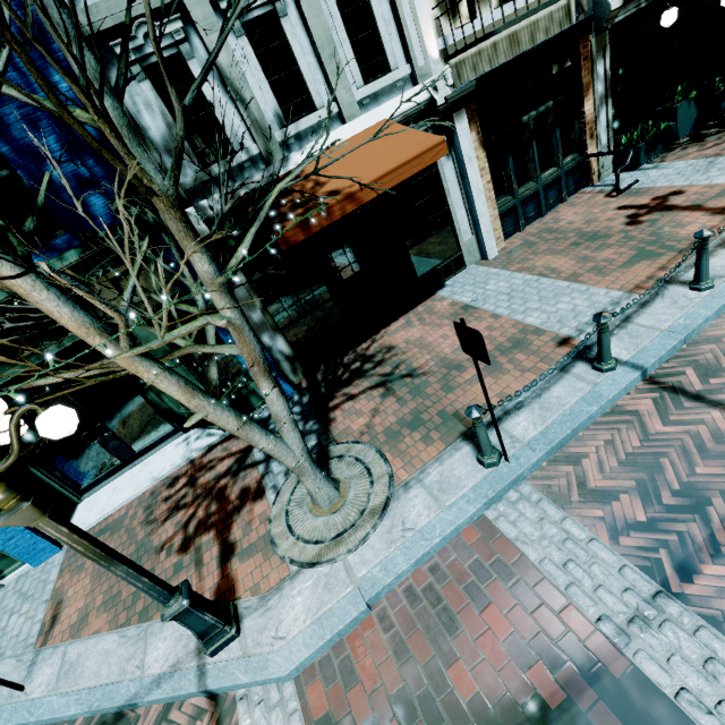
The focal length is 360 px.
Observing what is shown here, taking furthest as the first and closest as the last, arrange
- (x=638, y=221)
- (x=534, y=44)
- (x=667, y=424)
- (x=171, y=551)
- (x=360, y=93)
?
1. (x=534, y=44)
2. (x=638, y=221)
3. (x=360, y=93)
4. (x=171, y=551)
5. (x=667, y=424)

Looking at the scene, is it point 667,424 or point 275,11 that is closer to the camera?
point 667,424

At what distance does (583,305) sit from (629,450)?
9.06 ft

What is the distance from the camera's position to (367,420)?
231 inches

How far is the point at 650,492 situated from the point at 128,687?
5.93 m

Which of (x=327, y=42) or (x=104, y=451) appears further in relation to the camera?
(x=104, y=451)

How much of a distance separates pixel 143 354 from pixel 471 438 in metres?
3.85

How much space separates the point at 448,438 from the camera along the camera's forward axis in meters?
4.92

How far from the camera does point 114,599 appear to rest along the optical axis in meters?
5.16

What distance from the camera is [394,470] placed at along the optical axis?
4871 mm

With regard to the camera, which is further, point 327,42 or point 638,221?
point 638,221

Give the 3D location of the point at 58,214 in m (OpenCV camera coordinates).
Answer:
(-4.37, -2.12, 5.20)

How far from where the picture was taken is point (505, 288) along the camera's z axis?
23.6 feet

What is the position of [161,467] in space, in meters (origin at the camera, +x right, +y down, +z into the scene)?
(-4.01, 2.09, 7.22)

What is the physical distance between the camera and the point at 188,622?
370 centimetres

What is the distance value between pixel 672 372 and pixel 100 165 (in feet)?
26.2

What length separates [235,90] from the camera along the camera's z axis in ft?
18.2

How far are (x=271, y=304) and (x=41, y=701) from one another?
619cm

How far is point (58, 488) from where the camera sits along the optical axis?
23.5 feet

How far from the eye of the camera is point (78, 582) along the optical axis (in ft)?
18.9

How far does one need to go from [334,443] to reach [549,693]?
3739 millimetres

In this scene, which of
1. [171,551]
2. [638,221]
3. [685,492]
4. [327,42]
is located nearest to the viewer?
[685,492]

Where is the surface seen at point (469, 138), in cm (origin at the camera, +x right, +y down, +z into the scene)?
(212, -444, 720)
